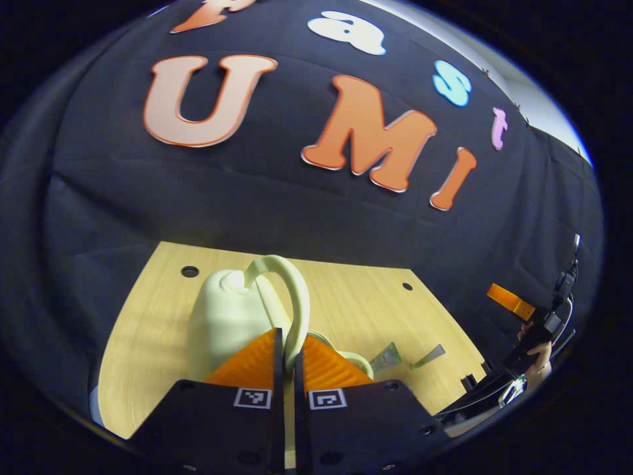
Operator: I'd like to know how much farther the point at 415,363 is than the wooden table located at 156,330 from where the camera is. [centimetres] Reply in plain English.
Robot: How much farther the point at 415,363 is than the wooden table located at 156,330 from the camera: 14.4 cm.
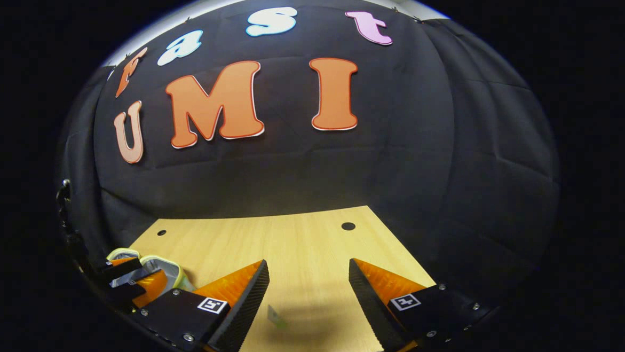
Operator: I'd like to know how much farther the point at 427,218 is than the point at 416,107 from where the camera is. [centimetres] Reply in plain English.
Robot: How much farther the point at 427,218 is than the point at 416,107 from the camera: 11.4 cm.
